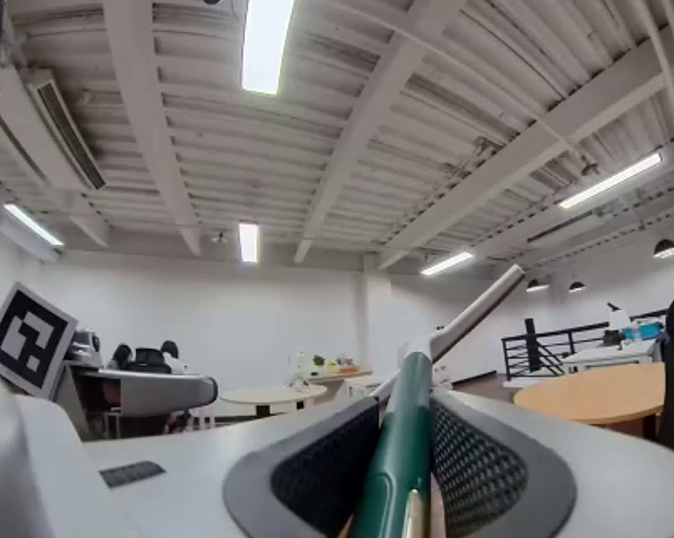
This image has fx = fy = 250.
1. depth of the spot at <570, 190>
Report lengths in centimetres.
around 230 centimetres
2. The spot at <235, 153> vs the spot at <193, 257>, which is nearer the lens?
the spot at <235, 153>
3. Seen from the camera, which is farther off, the spot at <453, 131> or the spot at <478, 94>?
the spot at <453, 131>
4. depth from camera for the spot at <470, 290>
Report lengths in centimetres.
around 490 centimetres
5. What's the camera depth reading for the spot at <421, 39>? Report lengths in centimetres.
around 117 centimetres
6. If you stretched a string from the spot at <235, 153> straight to the spot at <453, 131>, how long would it be? Report lengths in centimetres.
around 233 centimetres
